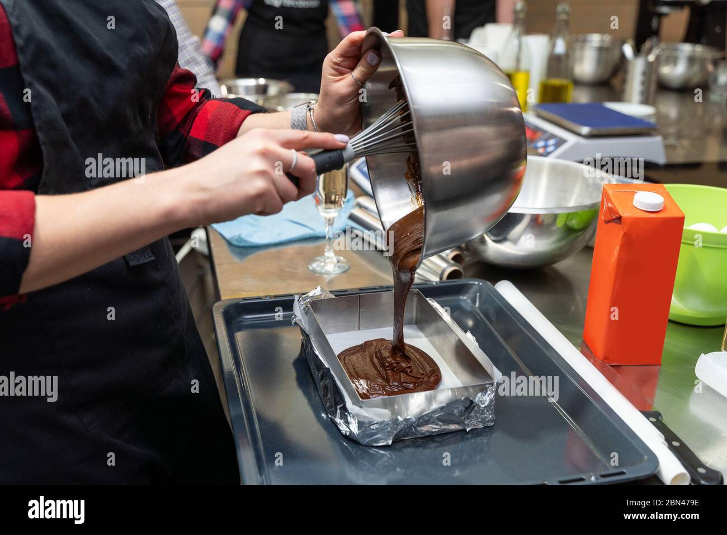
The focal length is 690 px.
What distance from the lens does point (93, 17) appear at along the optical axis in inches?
38.0

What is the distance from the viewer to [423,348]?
3.74ft

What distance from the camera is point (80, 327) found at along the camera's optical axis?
3.09ft

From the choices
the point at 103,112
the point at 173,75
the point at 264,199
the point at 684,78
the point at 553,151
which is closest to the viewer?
the point at 264,199

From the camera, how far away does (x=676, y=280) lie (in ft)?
3.98

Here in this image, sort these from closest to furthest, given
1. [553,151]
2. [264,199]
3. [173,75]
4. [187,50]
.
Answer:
[264,199]
[173,75]
[553,151]
[187,50]

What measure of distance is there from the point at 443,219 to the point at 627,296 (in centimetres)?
41

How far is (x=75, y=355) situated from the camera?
947 millimetres

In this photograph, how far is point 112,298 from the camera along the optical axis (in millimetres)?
983

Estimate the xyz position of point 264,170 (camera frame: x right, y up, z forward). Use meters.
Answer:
(-0.11, 0.11, 0.79)

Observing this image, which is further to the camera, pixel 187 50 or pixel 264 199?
pixel 187 50

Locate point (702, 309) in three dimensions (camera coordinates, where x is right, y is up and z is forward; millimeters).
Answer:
(598, -75, 1215)

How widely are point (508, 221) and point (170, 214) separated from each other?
764 mm

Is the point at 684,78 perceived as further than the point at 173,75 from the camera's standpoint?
Yes

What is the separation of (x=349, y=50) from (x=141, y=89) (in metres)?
0.34

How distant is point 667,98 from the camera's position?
303 cm

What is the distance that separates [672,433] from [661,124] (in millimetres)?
1961

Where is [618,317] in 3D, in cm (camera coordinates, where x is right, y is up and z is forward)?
(41, -8, 110)

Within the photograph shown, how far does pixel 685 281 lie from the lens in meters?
1.20

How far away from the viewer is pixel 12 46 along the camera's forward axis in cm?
87

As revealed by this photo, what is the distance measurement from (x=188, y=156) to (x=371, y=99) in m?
0.33

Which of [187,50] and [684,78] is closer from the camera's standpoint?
[187,50]

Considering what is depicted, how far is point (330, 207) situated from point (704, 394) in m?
0.79
